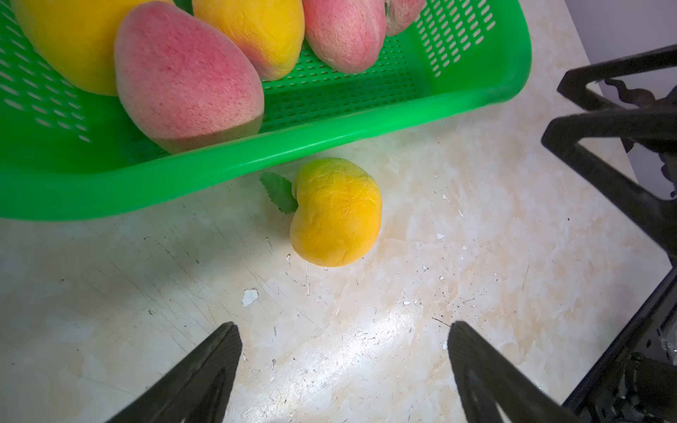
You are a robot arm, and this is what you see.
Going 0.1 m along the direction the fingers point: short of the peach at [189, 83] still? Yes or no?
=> no
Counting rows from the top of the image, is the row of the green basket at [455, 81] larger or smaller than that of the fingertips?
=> smaller
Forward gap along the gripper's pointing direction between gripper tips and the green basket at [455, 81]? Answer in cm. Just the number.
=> 22.1
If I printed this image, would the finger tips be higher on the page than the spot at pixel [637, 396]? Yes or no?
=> yes
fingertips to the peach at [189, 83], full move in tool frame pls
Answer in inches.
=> left by 2.8, then up by 3.4, then forward by 2.3
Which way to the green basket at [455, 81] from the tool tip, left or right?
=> right
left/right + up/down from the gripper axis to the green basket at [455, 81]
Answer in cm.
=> right by 12.4, then up by 8.3
